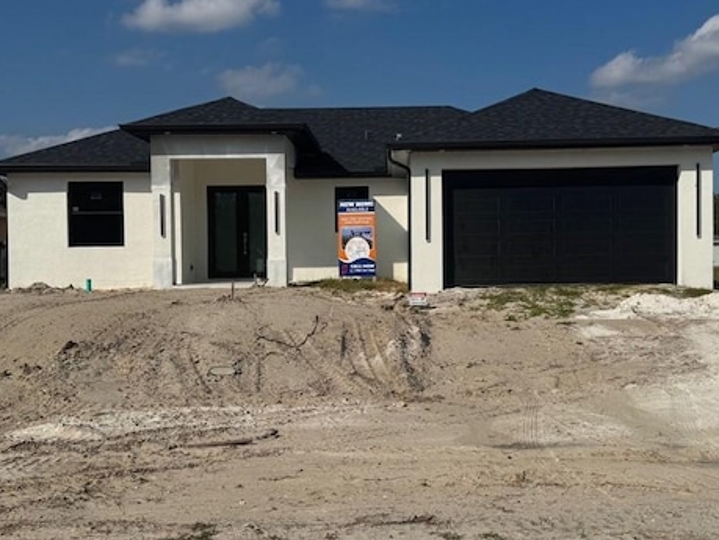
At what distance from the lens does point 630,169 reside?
57.5 feet

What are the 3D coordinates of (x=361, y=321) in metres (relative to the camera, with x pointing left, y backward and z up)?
(-0.03, -13.37, -0.88)

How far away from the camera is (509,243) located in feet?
58.1

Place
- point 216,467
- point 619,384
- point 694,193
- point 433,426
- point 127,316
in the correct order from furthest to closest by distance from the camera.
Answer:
point 694,193 → point 127,316 → point 619,384 → point 433,426 → point 216,467

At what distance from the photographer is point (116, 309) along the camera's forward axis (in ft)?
44.9

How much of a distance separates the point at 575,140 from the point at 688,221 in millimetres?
3134

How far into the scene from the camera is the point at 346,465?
705cm

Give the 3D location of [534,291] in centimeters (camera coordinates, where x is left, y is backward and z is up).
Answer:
(-374, -1672, -47)

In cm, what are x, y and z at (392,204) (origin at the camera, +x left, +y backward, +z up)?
(-86, -2050, 171)

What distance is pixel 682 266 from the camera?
17.3 metres

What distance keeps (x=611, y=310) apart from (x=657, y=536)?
9.97 meters

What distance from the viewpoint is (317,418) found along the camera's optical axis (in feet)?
29.5

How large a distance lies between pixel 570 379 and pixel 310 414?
144 inches

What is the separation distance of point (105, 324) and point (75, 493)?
6.40 meters

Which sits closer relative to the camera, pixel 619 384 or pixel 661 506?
pixel 661 506

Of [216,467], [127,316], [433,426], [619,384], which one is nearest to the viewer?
[216,467]

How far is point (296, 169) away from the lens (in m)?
20.4

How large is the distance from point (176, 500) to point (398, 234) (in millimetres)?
14620

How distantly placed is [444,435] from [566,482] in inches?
73.2

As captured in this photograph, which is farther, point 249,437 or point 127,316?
point 127,316

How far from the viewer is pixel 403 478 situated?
21.9 ft

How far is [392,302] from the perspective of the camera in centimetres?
1626
